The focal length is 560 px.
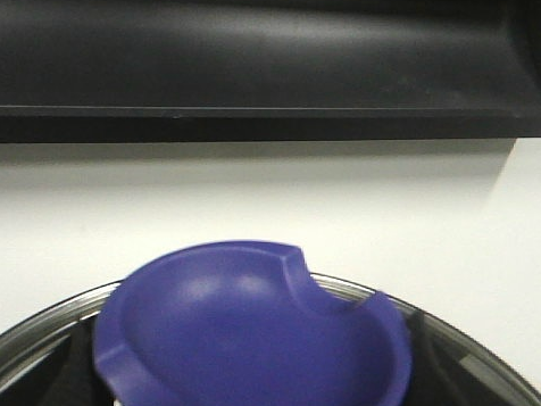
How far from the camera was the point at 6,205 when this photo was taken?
0.388 m

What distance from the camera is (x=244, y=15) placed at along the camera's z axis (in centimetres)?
37.8

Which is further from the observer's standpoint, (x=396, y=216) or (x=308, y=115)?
(x=396, y=216)

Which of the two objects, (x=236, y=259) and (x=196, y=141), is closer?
(x=236, y=259)

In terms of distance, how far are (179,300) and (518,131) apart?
0.378 metres

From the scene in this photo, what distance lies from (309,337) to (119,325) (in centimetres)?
3.7

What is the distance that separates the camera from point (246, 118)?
35.4cm

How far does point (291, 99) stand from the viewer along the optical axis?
37.6 cm

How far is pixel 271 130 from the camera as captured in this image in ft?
1.198

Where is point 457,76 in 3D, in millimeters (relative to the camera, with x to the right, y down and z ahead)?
(139, -94, 422)

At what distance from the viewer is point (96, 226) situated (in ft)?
1.351

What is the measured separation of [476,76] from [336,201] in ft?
0.468

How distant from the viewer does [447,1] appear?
431 millimetres

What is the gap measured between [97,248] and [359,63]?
0.235 m

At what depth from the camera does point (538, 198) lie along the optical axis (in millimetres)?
527

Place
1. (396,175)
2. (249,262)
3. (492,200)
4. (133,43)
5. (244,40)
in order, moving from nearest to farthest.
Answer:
(249,262), (133,43), (244,40), (396,175), (492,200)

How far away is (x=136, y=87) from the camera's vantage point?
13.57 inches

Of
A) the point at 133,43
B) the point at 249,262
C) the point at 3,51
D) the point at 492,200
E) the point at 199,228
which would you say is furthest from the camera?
the point at 492,200

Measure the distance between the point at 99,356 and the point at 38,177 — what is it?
32.8cm

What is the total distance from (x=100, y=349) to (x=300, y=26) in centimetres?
33.4

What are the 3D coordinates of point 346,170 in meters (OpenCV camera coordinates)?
(0.063, -0.027, 0.465)

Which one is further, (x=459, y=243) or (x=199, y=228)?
(x=459, y=243)

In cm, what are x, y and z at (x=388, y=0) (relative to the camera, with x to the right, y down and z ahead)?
(8.6, -14.9, 41.6)
